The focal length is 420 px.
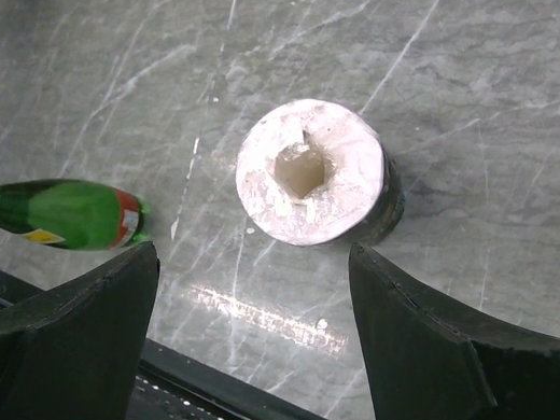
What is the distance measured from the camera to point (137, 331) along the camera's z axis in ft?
0.413

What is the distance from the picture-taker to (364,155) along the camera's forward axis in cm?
26.0

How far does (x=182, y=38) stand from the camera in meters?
0.461

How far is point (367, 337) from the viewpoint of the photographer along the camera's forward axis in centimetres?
12.3

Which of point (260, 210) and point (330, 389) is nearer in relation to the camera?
point (260, 210)

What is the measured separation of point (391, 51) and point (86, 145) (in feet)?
1.180

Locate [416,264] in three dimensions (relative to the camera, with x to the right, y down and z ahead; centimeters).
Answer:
(10.8, 4.3, 34.0)

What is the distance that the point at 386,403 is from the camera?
0.104 metres

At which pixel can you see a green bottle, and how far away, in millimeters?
(42,212), 345 millimeters

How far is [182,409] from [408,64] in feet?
1.244

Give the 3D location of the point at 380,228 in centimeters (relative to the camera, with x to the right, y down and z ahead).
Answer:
(7.3, 1.4, 31.0)

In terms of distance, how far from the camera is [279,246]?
38.7 cm

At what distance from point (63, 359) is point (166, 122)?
1.322ft

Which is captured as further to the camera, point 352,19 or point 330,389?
point 352,19

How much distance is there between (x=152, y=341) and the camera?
0.432 meters

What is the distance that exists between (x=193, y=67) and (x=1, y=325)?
1.366 feet

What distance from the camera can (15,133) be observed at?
0.554 metres

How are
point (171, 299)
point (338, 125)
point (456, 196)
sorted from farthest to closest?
point (171, 299) → point (456, 196) → point (338, 125)
